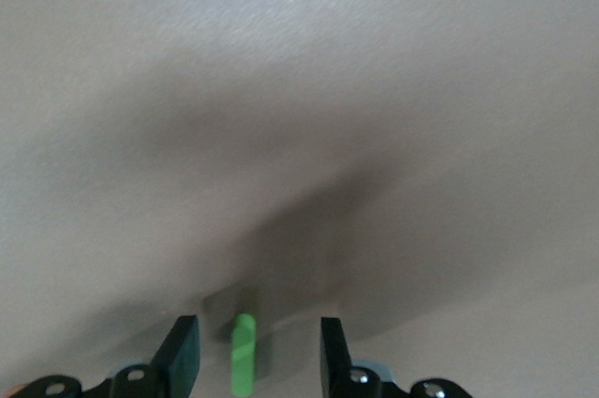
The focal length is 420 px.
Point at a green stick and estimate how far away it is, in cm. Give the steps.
Location: (244, 355)
Opposite edges: (243, 313), (243, 397)
Size in pixels = 397 - 313 = 84 px
True size ≈ 3.3 cm
Distance = focal length × true size / size in pixels = 420 × 3.3 / 84 = 16.5 cm
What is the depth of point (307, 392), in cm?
17.0
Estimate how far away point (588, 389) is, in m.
0.172
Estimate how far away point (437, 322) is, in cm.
16.3
